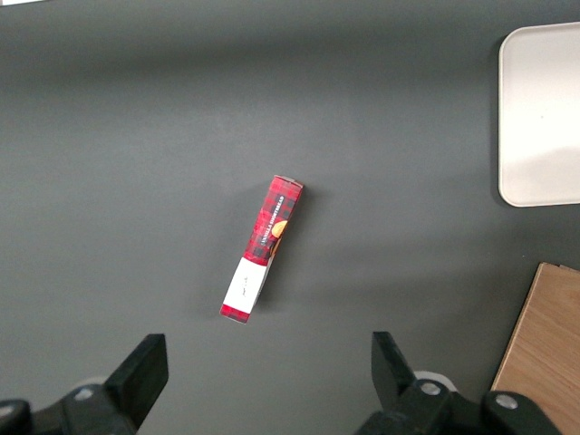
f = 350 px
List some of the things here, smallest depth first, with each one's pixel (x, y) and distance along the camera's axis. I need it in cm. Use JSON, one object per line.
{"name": "red plaid box", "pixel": [283, 194], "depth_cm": 46.8}
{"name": "white plastic tray", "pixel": [539, 99], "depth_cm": 51.2}

